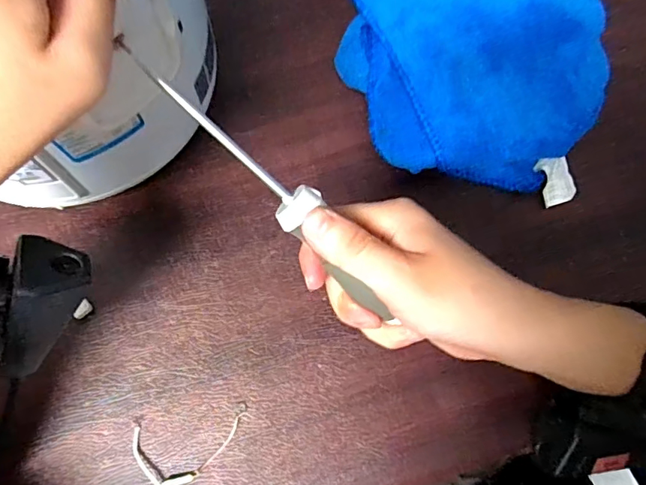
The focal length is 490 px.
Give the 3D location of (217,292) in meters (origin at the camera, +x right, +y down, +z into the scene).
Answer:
(-0.073, 0.035, 0.342)

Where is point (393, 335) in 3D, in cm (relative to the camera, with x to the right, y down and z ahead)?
(3.6, 4.8, 25.4)

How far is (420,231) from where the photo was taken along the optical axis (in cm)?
23.4

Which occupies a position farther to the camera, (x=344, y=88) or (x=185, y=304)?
(x=344, y=88)

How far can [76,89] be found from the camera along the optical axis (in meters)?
0.155

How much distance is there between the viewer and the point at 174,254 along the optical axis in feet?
1.137

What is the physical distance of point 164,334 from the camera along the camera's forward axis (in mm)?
331

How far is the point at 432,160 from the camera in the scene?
1.137ft

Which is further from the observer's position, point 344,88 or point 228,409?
point 344,88

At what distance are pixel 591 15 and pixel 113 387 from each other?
16.92 inches

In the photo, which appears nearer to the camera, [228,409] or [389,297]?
[389,297]

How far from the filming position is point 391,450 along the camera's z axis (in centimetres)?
32.2

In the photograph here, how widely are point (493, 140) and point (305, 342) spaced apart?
7.51 inches

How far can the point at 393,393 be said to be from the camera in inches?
13.02

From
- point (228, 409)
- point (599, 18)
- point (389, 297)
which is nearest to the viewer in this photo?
point (389, 297)

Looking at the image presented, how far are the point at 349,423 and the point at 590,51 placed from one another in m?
0.320

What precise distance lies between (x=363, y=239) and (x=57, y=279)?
134 millimetres

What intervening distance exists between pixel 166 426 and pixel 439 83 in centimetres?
29.0

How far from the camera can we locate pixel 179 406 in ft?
1.053

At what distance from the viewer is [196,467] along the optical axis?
31.0 cm

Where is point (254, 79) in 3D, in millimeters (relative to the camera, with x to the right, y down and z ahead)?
(-55, -130, 397)

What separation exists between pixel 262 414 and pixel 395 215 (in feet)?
0.548

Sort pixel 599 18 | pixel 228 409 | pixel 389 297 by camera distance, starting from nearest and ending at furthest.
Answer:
pixel 389 297, pixel 228 409, pixel 599 18
